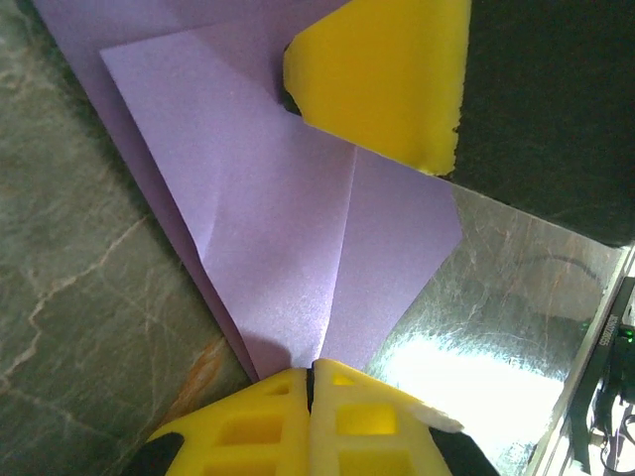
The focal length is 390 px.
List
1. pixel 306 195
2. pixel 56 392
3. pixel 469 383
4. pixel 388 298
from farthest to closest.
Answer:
pixel 469 383
pixel 388 298
pixel 306 195
pixel 56 392

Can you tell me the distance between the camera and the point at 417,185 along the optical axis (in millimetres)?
125

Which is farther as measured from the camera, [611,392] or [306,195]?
[611,392]

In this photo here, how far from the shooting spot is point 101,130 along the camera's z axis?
0.204ft

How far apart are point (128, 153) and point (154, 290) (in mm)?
24

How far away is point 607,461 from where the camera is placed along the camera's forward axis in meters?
0.30

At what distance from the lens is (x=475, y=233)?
0.16 metres

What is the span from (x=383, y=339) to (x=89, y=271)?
0.08 meters

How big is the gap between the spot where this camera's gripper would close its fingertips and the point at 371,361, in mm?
27

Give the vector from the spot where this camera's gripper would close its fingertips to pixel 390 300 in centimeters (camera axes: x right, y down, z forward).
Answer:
(2.2, -1.6, 2.6)

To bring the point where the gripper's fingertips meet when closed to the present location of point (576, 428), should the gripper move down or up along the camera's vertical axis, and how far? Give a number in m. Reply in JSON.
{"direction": "down", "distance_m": 0.106}

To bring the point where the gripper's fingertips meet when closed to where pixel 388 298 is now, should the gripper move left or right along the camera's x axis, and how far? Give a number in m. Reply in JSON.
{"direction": "right", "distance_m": 0.022}

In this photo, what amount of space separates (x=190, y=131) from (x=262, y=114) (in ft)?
0.06

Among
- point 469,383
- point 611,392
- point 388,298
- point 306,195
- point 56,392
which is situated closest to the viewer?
point 56,392

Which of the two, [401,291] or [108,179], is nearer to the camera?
[108,179]

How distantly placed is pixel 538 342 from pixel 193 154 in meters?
0.22

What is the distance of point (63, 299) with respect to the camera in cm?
6.0

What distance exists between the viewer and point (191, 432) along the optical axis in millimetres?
63

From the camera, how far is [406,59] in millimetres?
60

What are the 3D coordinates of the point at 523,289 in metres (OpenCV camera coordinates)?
(0.107, 0.026, 0.198)

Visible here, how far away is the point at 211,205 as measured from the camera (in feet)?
0.25

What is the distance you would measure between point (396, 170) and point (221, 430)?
83 mm

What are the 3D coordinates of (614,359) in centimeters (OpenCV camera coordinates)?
(25.3, 10.1, 32.4)

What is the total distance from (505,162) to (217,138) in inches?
2.01

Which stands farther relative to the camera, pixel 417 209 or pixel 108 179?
pixel 417 209

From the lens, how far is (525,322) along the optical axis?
203 mm

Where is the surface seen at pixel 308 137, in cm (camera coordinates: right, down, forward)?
(-0.1, -2.4, 9.1)
